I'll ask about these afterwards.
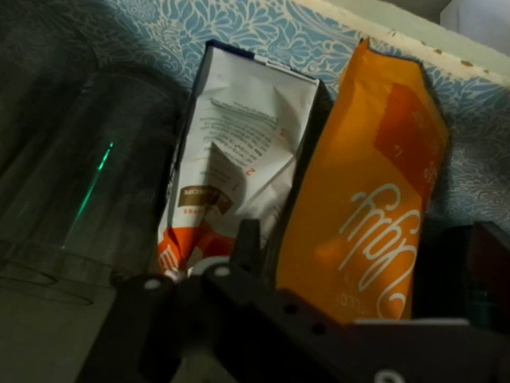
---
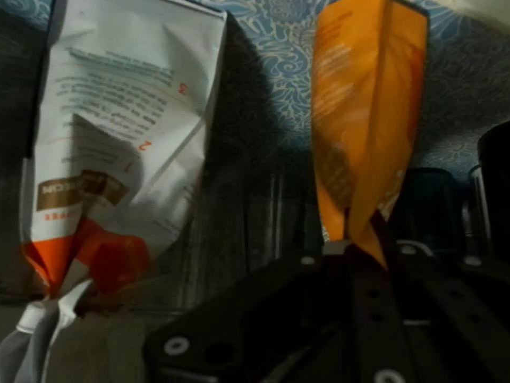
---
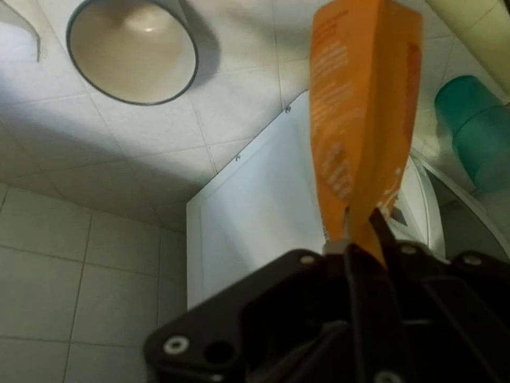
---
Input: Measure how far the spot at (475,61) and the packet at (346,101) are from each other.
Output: Straight line: 17.6 inches.
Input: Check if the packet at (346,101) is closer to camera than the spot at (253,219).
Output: Yes
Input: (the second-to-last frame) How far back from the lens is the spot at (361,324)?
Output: About 3.3 inches from the camera.
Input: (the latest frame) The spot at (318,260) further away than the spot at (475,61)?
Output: No
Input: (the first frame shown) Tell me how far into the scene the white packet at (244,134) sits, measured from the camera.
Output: The camera is 8.1 inches from the white packet at (244,134).
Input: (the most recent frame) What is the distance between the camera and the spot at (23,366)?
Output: The spot at (23,366) sits about 17.6 inches away.
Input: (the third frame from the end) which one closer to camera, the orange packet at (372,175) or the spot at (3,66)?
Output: The orange packet at (372,175), by the look of it.
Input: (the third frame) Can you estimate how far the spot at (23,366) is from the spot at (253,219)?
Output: About 11.6 inches, straight-line.
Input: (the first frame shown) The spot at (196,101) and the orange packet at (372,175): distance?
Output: Around 4.1 inches, point to point.
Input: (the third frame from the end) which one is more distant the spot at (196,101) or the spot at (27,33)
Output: The spot at (27,33), I'd say.
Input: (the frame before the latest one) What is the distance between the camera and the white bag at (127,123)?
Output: 6.1 inches.
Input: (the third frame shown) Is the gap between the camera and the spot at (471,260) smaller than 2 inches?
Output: No
